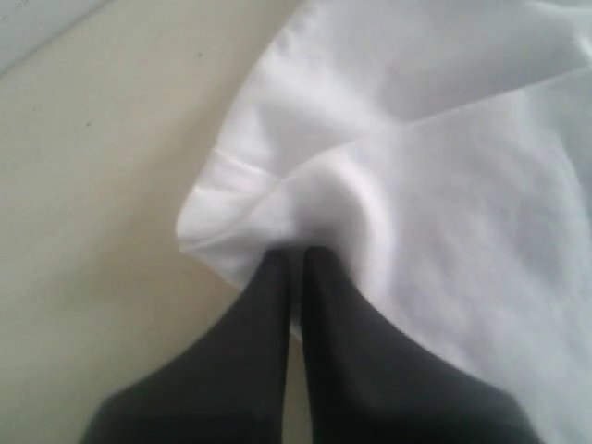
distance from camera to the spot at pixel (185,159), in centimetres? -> 14.6 cm.
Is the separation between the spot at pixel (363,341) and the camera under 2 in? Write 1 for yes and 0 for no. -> 0
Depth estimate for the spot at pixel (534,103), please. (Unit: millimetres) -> 129 mm.
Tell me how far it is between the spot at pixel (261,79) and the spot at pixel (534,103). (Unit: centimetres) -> 7.8 cm.
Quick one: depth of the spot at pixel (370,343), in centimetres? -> 7.9 cm.
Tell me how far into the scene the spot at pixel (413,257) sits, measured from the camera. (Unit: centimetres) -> 13.0 cm.
